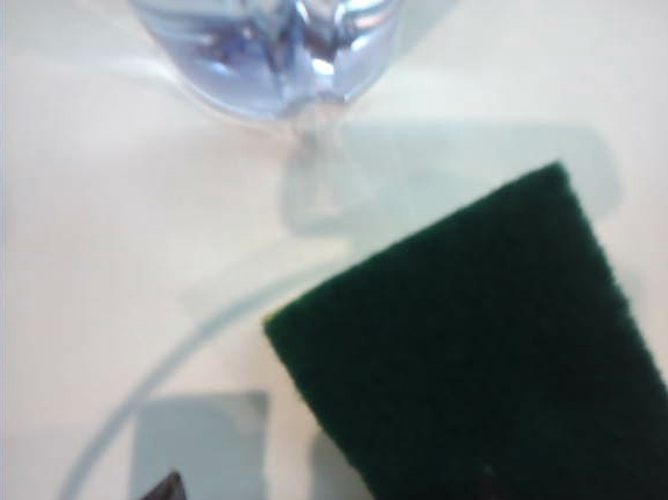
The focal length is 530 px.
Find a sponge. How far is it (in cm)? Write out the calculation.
Position in the image: (480, 350)
Opposite edges: (374, 496), (650, 358)
Apparent size = sqrt((650 - 374)^2 + (496 - 358)^2) = 309 px
Physical size ≈ 6.3 cm
Depth = focal length * physical size / apparent size = 530 * 6.3 / 309 = 10.8 cm
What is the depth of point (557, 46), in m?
0.138
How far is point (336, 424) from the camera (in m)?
0.103
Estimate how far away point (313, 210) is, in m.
0.131
